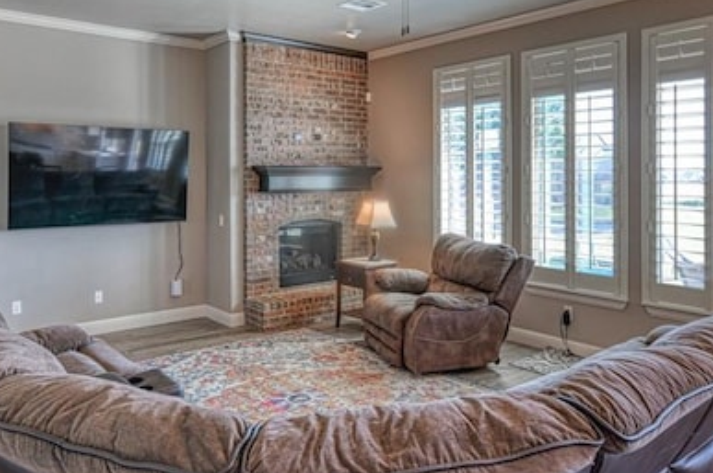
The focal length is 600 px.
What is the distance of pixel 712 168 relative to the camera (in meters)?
4.14

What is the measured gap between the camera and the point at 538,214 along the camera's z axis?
206 inches

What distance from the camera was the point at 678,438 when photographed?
196cm

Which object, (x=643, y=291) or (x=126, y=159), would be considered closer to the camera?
(x=643, y=291)

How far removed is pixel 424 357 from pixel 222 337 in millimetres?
2036

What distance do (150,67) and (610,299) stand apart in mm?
4679

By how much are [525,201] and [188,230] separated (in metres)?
3.36

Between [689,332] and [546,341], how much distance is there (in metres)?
3.16

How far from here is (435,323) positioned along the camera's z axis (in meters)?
4.47

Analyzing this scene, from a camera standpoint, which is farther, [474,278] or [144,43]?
[144,43]

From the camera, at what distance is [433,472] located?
1.29 m

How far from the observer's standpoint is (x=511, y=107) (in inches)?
210

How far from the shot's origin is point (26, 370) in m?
1.69

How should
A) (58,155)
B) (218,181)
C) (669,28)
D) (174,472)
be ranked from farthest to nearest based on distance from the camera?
1. (218,181)
2. (58,155)
3. (669,28)
4. (174,472)

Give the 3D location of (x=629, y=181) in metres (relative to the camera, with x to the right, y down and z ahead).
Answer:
(2.07, -0.43, 4.63)

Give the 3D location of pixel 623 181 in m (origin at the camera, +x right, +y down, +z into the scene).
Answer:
(2.04, -0.44, 4.65)

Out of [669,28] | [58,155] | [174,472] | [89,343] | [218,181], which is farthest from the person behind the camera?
[218,181]

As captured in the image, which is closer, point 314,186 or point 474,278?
point 474,278

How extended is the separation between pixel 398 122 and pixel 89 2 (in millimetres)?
3285

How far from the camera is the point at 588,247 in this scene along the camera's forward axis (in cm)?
493

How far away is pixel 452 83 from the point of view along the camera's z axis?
5.84m

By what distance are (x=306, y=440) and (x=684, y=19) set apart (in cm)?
430

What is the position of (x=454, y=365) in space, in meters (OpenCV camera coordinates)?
(0.72, 0.94, 4.59)
